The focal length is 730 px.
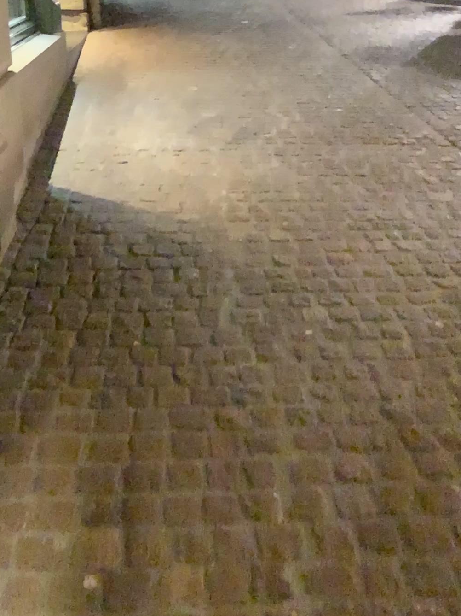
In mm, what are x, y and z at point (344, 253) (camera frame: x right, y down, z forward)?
(457, -219, 2944)

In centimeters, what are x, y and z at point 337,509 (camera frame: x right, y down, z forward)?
(25, 47, 174)

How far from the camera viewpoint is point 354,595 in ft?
5.03

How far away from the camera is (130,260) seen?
2807 mm

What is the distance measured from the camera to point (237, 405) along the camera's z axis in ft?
6.79

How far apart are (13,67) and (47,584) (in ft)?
8.67

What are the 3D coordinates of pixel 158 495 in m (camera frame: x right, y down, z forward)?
(-0.17, 0.45, 1.75)

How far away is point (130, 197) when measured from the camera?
3.36 meters

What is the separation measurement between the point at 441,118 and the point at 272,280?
8.44 feet

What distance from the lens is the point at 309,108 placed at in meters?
4.78

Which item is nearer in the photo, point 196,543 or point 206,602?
point 206,602

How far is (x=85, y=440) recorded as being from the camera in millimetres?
1904

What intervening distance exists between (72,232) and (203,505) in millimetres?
1603

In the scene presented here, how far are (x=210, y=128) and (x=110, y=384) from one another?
2.55 m

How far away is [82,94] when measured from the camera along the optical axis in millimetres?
4842

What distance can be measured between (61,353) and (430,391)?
44.0 inches

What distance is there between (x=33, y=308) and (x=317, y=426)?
1061mm

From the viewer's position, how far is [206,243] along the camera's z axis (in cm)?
298

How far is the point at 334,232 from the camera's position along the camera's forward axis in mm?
3119
